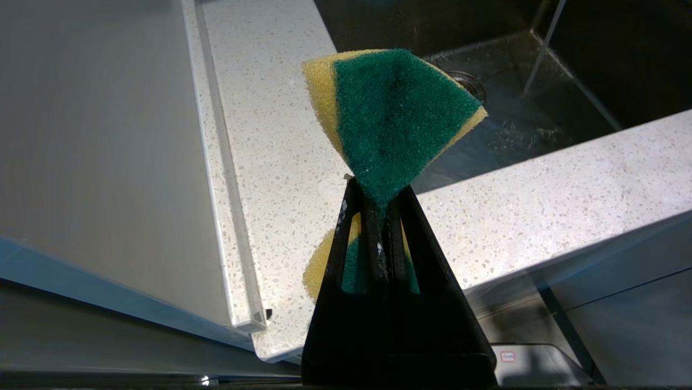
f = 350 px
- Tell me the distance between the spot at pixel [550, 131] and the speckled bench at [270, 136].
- 53.8 cm
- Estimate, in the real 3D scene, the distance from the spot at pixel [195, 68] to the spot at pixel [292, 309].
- 28.9 cm
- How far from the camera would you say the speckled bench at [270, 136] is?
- 39.4 cm
